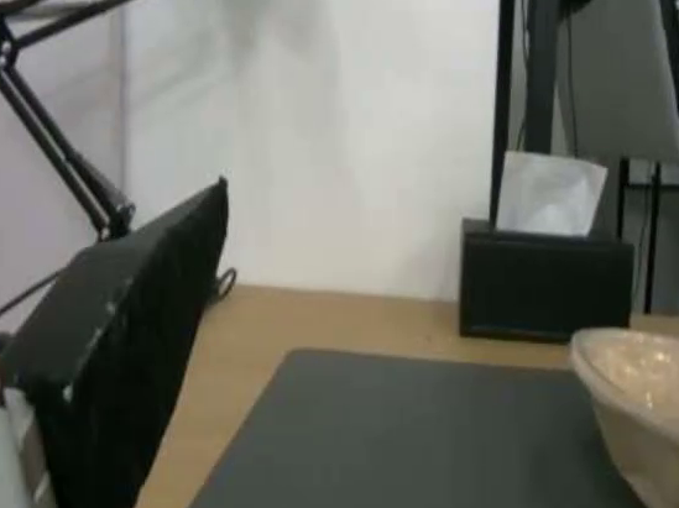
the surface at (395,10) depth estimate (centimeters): 82.5
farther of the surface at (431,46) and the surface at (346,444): surface at (431,46)
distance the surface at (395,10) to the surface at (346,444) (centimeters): 52.1
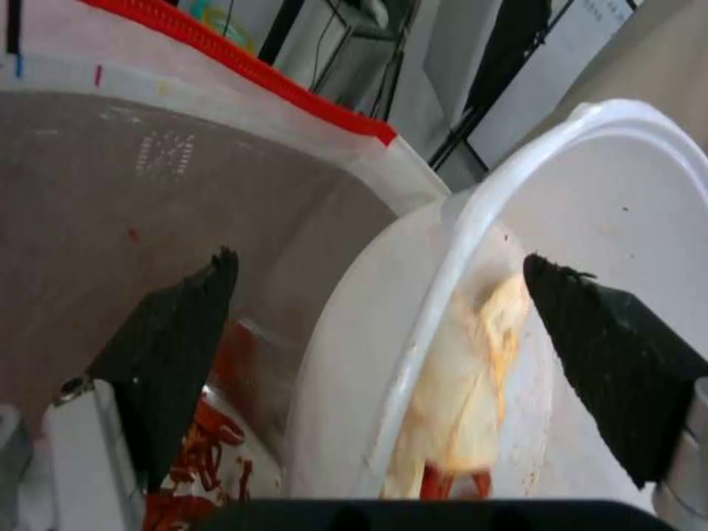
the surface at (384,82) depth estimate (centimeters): 217.8
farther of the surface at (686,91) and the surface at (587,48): surface at (587,48)
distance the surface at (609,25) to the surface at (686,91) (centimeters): 152.6
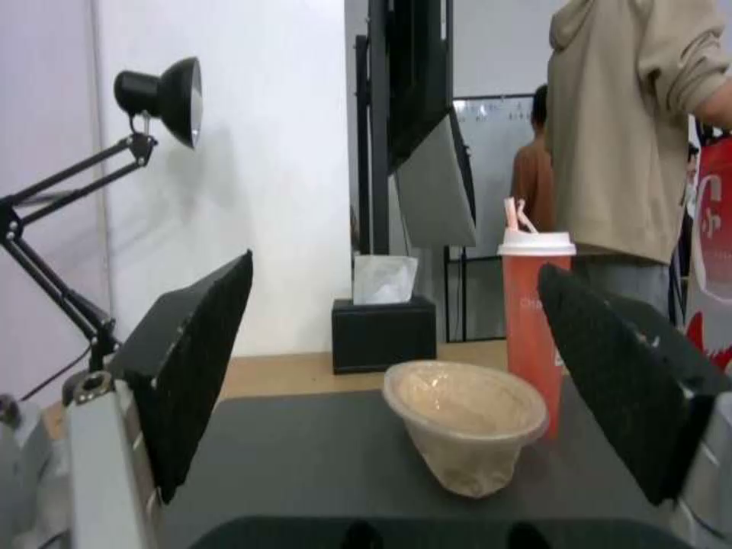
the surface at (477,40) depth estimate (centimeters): 270.6
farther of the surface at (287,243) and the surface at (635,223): surface at (635,223)
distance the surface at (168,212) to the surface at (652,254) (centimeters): 123.0
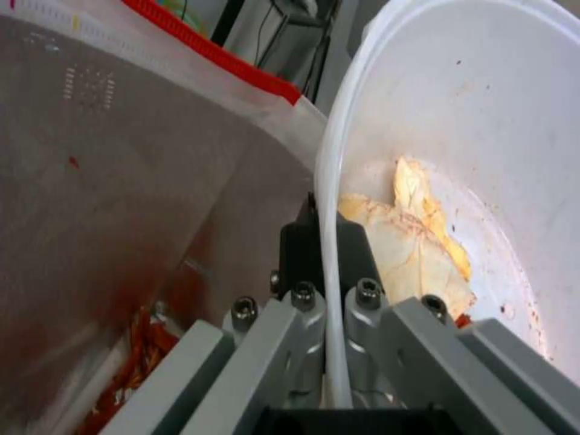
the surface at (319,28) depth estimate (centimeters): 194.7
